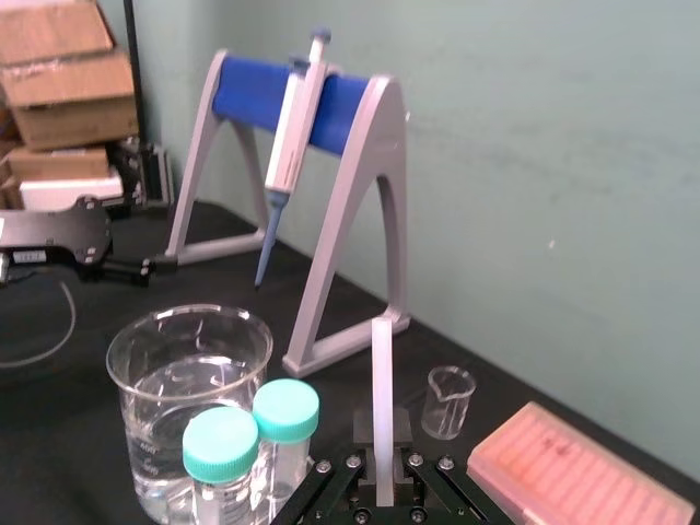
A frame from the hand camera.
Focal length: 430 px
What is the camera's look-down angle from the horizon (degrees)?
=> Approx. 26°.
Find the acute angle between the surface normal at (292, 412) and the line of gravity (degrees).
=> Approx. 1°.
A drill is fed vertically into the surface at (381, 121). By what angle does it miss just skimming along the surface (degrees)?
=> Approx. 0°.
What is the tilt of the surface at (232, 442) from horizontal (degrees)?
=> Approx. 1°.
